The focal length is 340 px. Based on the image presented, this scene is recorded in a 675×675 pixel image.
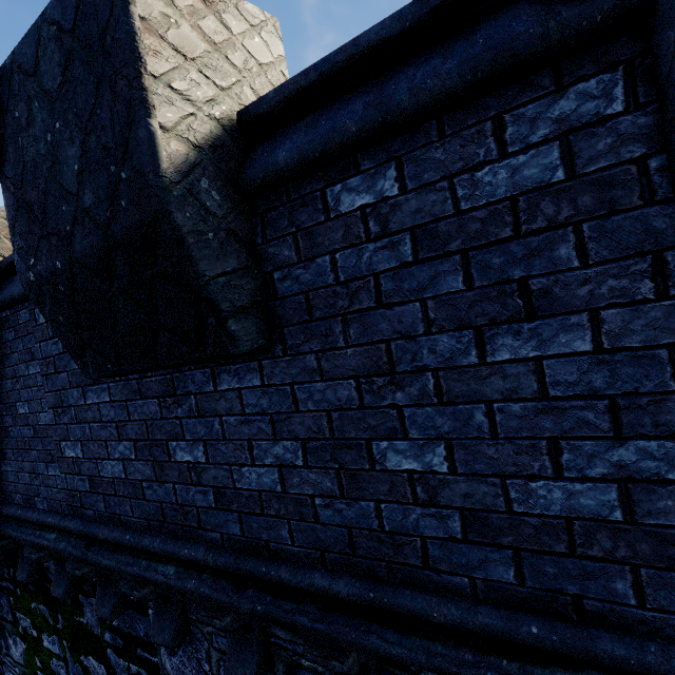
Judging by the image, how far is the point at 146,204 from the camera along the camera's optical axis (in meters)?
1.38

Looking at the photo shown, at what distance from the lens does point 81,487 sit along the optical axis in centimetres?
293

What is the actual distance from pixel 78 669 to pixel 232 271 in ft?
20.4

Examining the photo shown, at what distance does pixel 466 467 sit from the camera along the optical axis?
4.61 ft

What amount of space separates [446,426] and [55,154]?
2.26m

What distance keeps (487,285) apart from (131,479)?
9.17 ft

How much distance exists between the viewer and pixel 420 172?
1.38 meters

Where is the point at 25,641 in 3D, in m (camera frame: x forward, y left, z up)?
(5.24, 4.84, -4.72)

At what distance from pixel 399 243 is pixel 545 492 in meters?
1.13

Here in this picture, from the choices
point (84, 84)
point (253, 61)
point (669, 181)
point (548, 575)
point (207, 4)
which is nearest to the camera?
point (669, 181)

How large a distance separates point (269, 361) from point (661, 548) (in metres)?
1.72

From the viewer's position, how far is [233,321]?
156cm

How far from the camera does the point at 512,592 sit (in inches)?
53.9

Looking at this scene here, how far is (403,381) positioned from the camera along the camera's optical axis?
1494 millimetres

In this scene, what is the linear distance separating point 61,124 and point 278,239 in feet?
3.76

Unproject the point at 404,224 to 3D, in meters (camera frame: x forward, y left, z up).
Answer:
(1.42, -0.28, 0.48)

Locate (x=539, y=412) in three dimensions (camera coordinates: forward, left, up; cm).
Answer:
(126, -76, -28)

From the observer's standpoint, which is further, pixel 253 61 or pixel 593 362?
pixel 253 61

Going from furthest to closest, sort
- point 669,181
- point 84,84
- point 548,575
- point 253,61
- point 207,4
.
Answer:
point 253,61 > point 207,4 > point 84,84 > point 548,575 > point 669,181

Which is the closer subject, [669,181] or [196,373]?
[669,181]

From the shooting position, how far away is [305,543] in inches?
72.5

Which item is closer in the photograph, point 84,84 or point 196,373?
point 84,84

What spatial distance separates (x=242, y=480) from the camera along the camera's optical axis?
2018 mm
